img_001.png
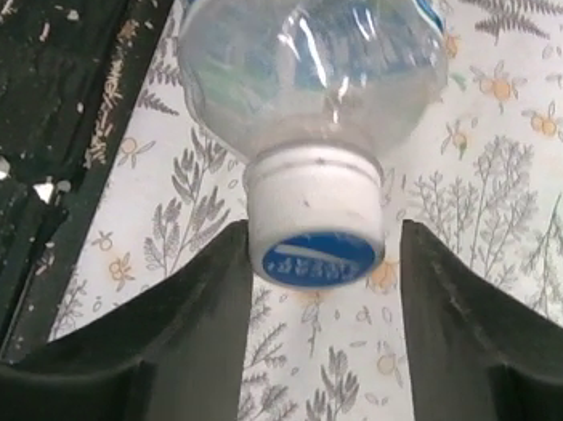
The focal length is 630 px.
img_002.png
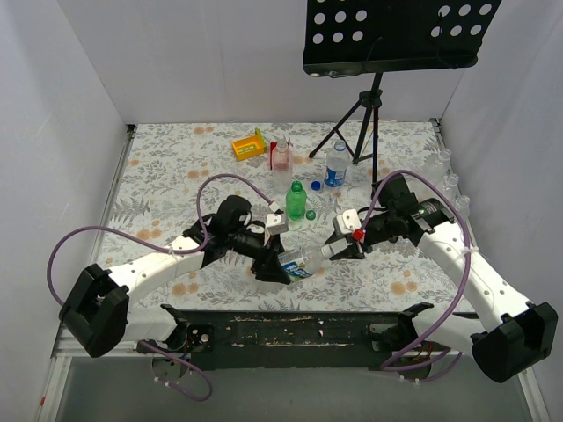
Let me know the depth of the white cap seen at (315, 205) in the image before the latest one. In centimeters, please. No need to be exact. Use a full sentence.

The camera's distance to the white cap seen at (315, 205) in the image before the latest one comes out to 13 cm.

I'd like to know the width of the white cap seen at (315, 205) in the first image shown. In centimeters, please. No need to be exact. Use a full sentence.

The white cap seen at (315, 205) in the first image shown is approximately 3 cm in width.

